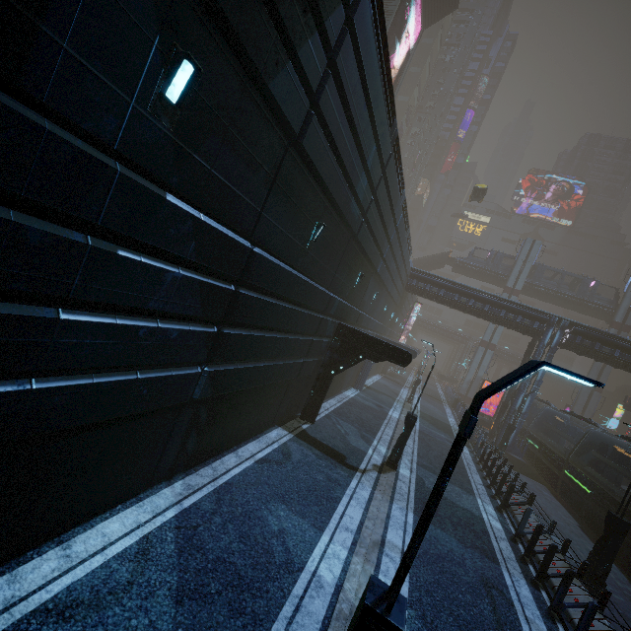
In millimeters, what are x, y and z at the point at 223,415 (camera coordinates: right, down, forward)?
(-2561, 2780, 8766)

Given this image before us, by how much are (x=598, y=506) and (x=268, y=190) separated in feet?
72.7

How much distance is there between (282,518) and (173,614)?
11.1ft

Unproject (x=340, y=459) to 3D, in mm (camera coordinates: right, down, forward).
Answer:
(992, 5701, 12453)

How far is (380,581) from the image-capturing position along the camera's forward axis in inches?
150

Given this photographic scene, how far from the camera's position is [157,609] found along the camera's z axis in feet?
16.0

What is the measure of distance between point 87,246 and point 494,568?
43.0ft

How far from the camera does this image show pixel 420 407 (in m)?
30.3

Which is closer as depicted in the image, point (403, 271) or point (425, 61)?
point (403, 271)

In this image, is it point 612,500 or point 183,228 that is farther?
point 612,500

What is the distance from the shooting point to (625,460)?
17016mm

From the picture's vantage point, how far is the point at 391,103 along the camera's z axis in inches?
461

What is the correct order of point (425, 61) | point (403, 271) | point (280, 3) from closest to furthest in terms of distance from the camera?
point (280, 3) < point (403, 271) < point (425, 61)

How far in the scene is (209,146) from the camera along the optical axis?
498 centimetres

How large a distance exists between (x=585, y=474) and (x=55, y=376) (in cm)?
2519

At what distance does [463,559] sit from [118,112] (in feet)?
42.7

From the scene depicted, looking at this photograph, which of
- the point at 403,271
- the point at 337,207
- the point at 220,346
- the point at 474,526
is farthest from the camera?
the point at 403,271

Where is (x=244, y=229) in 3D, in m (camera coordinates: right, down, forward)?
(-1.47, -1.78, 6.50)

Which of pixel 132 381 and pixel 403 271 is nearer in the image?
pixel 132 381

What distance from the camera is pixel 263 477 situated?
9266 millimetres

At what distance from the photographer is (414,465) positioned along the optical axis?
49.4 ft

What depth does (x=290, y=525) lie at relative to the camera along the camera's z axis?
25.6 feet

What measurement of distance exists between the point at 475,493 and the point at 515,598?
260 inches
